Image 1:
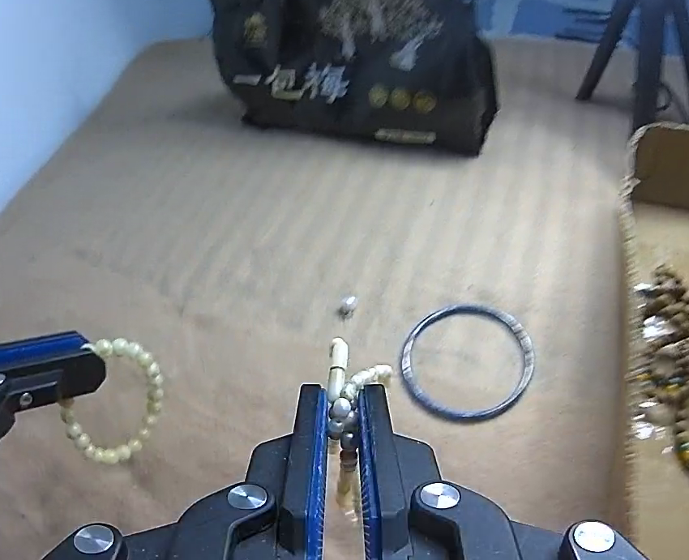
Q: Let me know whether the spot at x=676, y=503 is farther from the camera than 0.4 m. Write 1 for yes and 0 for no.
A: 0
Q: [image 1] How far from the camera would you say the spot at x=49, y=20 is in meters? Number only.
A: 0.463
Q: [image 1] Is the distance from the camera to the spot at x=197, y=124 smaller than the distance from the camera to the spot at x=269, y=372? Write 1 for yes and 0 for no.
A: 0
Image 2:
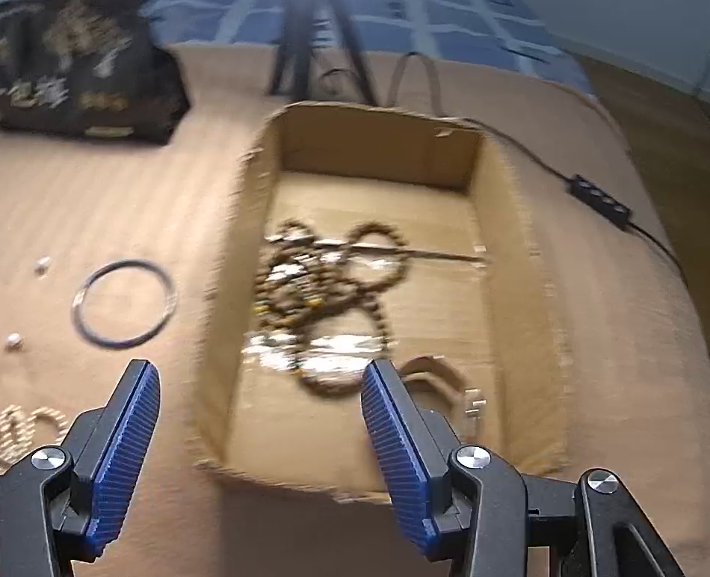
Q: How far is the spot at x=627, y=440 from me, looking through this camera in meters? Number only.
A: 0.257
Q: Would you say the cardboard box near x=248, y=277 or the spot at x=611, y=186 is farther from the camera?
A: spot at x=611, y=186
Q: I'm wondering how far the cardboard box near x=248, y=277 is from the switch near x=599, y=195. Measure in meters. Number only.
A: 0.323
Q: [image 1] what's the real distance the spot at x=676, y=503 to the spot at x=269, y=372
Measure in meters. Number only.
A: 0.228
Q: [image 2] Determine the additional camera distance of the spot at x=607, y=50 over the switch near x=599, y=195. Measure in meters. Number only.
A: 1.063
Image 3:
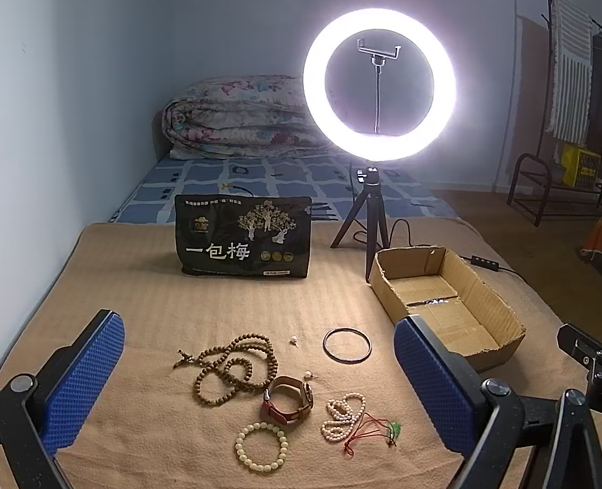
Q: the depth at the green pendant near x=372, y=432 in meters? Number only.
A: 0.334
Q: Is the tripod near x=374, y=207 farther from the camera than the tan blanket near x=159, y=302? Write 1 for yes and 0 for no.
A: 1
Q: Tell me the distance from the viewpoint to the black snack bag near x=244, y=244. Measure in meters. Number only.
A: 0.562
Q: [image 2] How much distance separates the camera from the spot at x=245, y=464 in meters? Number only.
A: 0.218
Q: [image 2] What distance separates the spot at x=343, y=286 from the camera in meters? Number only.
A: 0.293
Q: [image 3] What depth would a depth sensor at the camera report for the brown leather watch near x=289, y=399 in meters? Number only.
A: 0.371
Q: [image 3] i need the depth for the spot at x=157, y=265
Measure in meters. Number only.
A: 0.583
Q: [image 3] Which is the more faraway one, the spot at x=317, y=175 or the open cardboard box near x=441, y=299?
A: spot at x=317, y=175
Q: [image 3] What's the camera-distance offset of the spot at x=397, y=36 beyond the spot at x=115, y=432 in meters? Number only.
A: 0.152
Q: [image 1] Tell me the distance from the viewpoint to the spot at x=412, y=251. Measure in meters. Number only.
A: 0.315
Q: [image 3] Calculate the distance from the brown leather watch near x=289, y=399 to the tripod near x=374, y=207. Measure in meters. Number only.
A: 0.365
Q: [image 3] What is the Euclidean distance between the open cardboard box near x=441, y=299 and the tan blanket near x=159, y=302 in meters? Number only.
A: 0.487
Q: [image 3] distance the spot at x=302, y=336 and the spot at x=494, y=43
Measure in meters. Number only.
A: 2.212
